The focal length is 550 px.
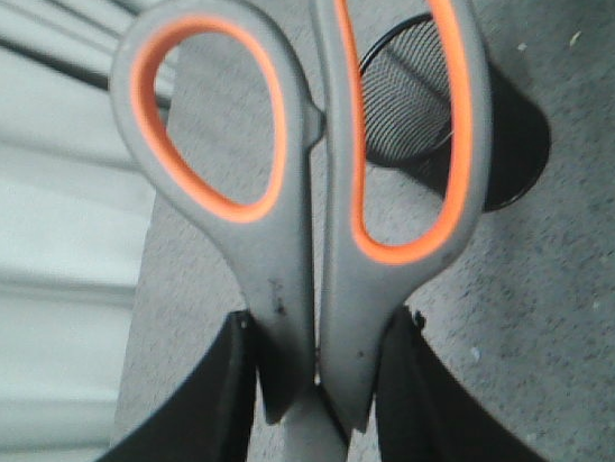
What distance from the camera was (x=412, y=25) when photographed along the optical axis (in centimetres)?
30.2

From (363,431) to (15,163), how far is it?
51.4 cm

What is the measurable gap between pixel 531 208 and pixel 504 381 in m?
0.102

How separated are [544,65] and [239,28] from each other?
1.030 feet

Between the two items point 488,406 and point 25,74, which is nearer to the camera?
point 488,406

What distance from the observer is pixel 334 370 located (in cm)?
10.8

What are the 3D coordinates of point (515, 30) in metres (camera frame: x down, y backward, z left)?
(-0.138, -0.374, -0.144)

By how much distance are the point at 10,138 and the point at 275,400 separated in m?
0.545

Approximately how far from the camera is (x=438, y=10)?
99 mm

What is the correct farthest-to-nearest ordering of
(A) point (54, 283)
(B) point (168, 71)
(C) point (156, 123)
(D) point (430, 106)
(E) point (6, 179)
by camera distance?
1. (B) point (168, 71)
2. (A) point (54, 283)
3. (E) point (6, 179)
4. (D) point (430, 106)
5. (C) point (156, 123)

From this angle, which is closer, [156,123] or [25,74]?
[156,123]

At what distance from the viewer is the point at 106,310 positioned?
0.585 metres

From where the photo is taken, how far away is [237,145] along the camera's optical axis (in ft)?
1.836

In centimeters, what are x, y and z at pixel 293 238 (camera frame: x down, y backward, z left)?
(0.1, -10.1, 0.3)

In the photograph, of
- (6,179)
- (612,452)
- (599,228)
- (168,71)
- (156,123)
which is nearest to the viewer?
(156,123)

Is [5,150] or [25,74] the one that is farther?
[25,74]

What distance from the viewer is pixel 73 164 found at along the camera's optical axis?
58.1 centimetres

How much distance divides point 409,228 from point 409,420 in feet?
1.009

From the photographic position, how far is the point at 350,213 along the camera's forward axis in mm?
99

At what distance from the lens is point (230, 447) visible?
7.5 centimetres

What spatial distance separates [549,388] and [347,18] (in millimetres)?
263

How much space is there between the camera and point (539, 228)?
12.76 inches

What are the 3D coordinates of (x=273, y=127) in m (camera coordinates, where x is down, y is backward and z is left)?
(-0.100, -0.529, 0.033)
